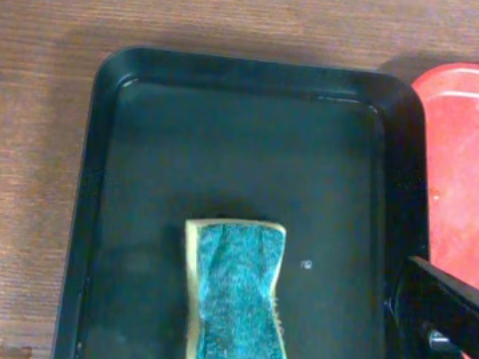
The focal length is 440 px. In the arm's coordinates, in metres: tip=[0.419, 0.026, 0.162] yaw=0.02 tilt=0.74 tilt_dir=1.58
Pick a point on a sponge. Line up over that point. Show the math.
Sponge: at (234, 247)
Where the gripper would land: (178, 266)
Error right in the picture ≈ 0.029 m
Error up in the picture ≈ 0.010 m
Picture right, in the arm's axes = (cos(yaw), sin(yaw)) = (cos(0.02), sin(0.02)) = (1.000, 0.020)
Picture up, in the arm's axes = (-sin(yaw), cos(yaw)) = (-0.020, 1.000)
Move = error right * picture right + error up * picture up = 0.029 * (1.000, 0.020) + 0.010 * (-0.020, 1.000) = (0.029, 0.011) m
New position = tip + move = (0.419, 0.026) + (0.029, 0.011) = (0.448, 0.037) m
Distance to move = sqrt(0.029^2 + 0.011^2) = 0.031 m
Lined up before the move (within 0.02 m)? 0.031 >= 0.02, so no
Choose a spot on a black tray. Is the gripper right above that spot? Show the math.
Black tray: at (234, 138)
Where the gripper would land: (178, 266)
Error right in the picture ≈ 0.035 m
Error up in the picture ≈ 0.079 m
Picture right, in the arm's axes = (cos(yaw), sin(yaw)) = (cos(0.02), sin(0.02)) = (1.000, 0.020)
Picture up, in the arm's axes = (-sin(yaw), cos(yaw)) = (-0.020, 1.000)
Move = error right * picture right + error up * picture up = 0.035 * (1.000, 0.020) + 0.079 * (-0.020, 1.000) = (0.033, 0.080) m
New position = tip + move = (0.419, 0.026) + (0.033, 0.080) = (0.452, 0.106) m
Distance to move = sqrt(0.033^2 + 0.080^2) = 0.087 m
Lined up (within 0.02 m)? 0.087 >= 0.02, so no
